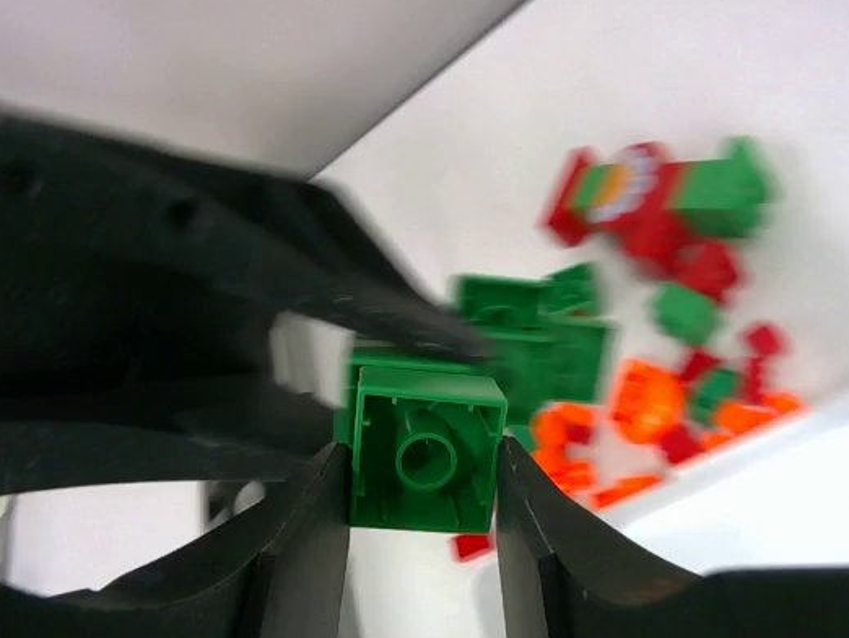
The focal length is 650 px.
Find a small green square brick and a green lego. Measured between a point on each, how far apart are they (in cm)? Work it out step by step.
Small green square brick: pixel (721, 386), depth: about 34.7 cm
Green lego: pixel (688, 316), depth: about 35.6 cm
Offset in the image plane: about 4.1 cm
Depth offset = 35.6 - 34.7 = 0.9 cm
Total distance = sqrt(offset in the image plane^2 + depth offset^2) = sqrt(4.1^2 + 0.9^2) = 4.2 cm
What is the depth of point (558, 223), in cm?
43.5
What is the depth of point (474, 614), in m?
0.399
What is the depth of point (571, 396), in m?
0.229
